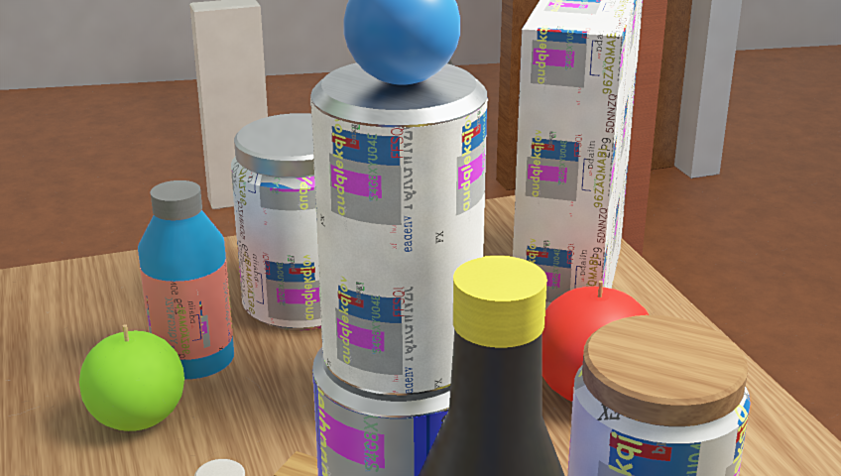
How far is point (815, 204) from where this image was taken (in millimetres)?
3066

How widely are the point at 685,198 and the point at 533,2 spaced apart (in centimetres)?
68.5

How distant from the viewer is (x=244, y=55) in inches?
113.37

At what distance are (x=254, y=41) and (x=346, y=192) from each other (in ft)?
8.31

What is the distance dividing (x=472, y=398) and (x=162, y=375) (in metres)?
0.33

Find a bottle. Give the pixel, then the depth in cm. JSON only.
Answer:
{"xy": [186, 280], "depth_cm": 69.1}

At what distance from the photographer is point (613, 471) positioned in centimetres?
51.5

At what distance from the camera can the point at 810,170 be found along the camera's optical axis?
3.27 metres

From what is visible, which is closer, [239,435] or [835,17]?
[239,435]

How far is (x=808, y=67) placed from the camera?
408.8 cm

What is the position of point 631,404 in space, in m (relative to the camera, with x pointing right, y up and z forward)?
(0.092, -0.073, 0.498)

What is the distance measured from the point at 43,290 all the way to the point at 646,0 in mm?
1282

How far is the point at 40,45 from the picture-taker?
3837 millimetres

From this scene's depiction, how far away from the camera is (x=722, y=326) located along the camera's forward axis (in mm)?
2508

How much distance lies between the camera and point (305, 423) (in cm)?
68.1

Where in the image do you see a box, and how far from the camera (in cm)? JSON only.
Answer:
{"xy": [574, 139], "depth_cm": 68.5}

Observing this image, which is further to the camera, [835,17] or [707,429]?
[835,17]

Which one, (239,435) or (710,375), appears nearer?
(710,375)

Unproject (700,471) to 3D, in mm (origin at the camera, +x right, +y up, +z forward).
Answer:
(125, -104, 506)
